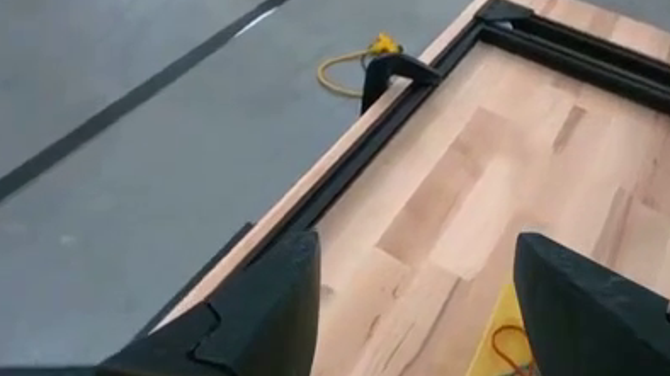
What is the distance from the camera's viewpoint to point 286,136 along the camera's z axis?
5.761 feet

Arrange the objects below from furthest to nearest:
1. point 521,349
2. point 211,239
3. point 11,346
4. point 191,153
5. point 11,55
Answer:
point 11,55 → point 191,153 → point 211,239 → point 11,346 → point 521,349

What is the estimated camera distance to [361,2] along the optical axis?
89.82 inches

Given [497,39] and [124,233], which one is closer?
[497,39]

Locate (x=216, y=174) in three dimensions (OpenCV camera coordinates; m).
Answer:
(-0.346, -0.041, 1.651)

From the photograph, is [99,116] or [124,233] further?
[99,116]

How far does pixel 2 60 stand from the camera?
197.9cm

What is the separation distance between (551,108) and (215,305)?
23.15 inches

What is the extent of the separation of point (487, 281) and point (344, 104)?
1.462 metres

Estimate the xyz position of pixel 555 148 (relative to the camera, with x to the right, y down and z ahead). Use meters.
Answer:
(0.227, -0.040, 0.552)

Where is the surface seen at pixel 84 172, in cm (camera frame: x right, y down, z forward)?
(-73.0, -4.6, 165.1)

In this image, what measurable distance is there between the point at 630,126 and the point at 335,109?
132.0 cm

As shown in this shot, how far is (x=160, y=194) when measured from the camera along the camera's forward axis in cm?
160.0

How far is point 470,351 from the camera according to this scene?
1.351 ft

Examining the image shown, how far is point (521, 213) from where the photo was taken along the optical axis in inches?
19.61

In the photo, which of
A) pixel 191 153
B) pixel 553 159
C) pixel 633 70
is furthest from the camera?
pixel 191 153

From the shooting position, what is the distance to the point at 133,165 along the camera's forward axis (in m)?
1.673

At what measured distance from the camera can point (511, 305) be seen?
43.4cm

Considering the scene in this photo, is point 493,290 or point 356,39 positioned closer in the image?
point 493,290

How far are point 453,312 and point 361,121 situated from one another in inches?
8.55

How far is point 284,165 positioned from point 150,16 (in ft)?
3.215

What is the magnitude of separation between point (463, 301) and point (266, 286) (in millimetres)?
382

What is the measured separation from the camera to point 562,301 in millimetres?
84
